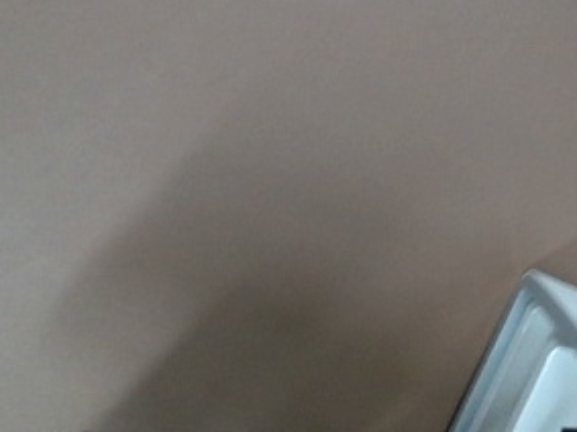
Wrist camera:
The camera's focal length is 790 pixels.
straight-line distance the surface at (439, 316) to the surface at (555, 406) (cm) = 10.8
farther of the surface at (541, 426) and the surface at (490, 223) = surface at (490, 223)
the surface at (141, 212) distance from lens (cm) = 48.5
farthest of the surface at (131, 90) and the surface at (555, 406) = surface at (131, 90)
